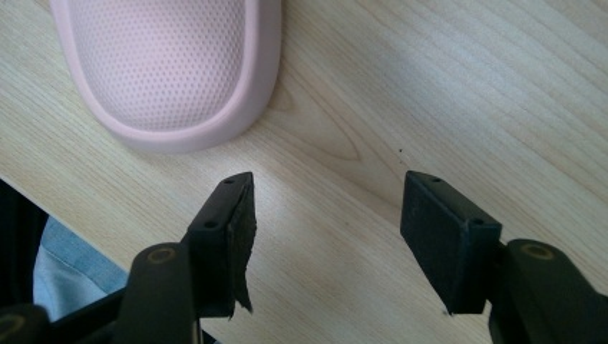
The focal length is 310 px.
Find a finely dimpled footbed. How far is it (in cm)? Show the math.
Location: (169, 59)
Opposite edges: (73, 75), (274, 75)
Apparent span = 274 − 73 = 201 px
Real span ≈ 8.0 cm
Depth = focal length × real span ÷ apparent span = 310 × 8.0 ÷ 201 = 12.3 cm
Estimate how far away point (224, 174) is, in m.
0.152
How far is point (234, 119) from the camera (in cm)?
12.5
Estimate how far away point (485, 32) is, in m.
0.140
